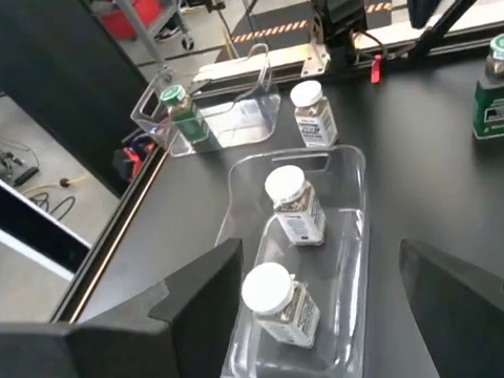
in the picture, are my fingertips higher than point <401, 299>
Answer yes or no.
yes
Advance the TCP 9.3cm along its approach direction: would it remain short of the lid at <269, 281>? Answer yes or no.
yes
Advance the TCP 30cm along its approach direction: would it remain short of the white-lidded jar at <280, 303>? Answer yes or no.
no
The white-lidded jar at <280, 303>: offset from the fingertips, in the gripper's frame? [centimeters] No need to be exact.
left: 2cm / down: 13cm / forward: 14cm
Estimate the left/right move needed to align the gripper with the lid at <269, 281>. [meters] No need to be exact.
left: 0.03m
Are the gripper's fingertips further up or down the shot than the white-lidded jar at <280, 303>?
up
